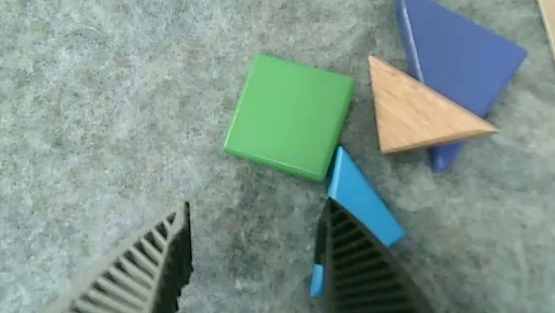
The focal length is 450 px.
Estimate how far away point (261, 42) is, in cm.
15.1
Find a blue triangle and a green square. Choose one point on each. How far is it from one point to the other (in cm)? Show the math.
Blue triangle: at (465, 62), depth: about 13.5 cm
Green square: at (291, 109), depth: about 13.6 cm
Offset across the image: about 5.3 cm
Depth offset = 13.6 - 13.5 = 0.1 cm
Straight-line distance = sqrt(offset across the image^2 + depth offset^2) = sqrt(5.3^2 + 0.1^2) = 5.3 cm
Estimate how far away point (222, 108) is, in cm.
14.8
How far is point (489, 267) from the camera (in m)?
0.13
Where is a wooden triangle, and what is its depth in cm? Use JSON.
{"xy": [417, 117], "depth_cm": 12.7}
